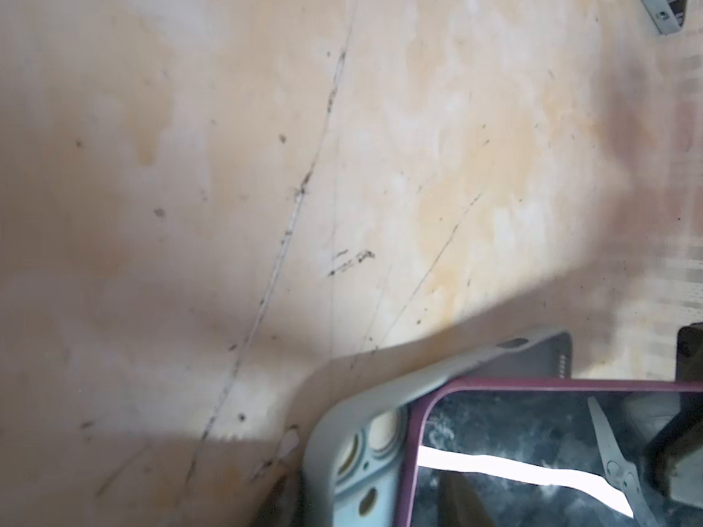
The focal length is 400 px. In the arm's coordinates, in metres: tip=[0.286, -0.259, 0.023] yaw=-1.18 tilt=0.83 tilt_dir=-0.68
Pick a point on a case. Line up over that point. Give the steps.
Case: pixel (348, 471)
Spot straight below the gripper: (342, 480)
Offset right in the image ≈ 0.002 m
Offset up in the image ≈ 0.002 m
Image right, in the arm's axes = (cos(yaw), sin(yaw)) = (cos(-1.18), sin(-1.18)) = (0.381, -0.925)
Image up, in the arm's axes = (-sin(yaw), cos(yaw)) = (0.925, 0.381)
Move = offset right × image right + offset up × image up = 0.002 × (0.381, -0.925) + 0.002 × (0.925, 0.381) = (0.003, -0.001) m
New position = tip + move = (0.286, -0.259) + (0.003, -0.001) = (0.289, -0.260) m
Distance to move = √(0.003² + (-0.001)²) = 0.003 m
Lined up before moving (within 0.02 m)? 0.003 < 0.02, so yes
